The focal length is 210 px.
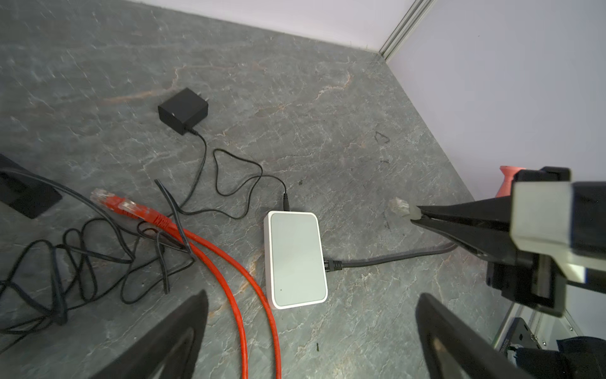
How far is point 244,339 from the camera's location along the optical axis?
0.700ft

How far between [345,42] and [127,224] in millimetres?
658

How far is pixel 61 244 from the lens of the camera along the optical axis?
0.612 feet

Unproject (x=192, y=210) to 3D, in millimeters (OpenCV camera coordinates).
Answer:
(-134, 27, 249)

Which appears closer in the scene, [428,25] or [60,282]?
[60,282]

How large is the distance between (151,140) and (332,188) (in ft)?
0.851

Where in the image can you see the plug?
[401, 207]

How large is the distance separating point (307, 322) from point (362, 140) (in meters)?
0.335

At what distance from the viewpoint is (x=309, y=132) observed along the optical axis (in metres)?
0.391

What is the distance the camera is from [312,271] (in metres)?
0.260

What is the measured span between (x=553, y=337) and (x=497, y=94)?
0.535 meters

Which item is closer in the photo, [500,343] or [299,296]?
[299,296]

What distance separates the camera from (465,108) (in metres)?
0.609

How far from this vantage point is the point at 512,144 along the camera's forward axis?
1.797 ft

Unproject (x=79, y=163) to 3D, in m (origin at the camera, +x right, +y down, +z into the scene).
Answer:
(-0.237, -0.023, 0.221)

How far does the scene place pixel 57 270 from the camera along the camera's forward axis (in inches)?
7.09

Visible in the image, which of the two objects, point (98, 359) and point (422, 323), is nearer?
point (422, 323)

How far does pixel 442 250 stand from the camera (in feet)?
1.353
